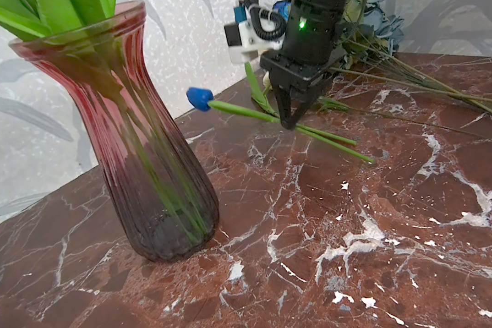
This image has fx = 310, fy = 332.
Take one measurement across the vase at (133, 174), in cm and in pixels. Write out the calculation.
Real size ≈ 20.4 cm
Edge pixels: (78, 29), (166, 260)
Size in the image = √((166 − 78)² + (260 − 29)²) = 247 px
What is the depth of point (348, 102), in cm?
52.0
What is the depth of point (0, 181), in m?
0.483
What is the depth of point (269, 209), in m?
0.364
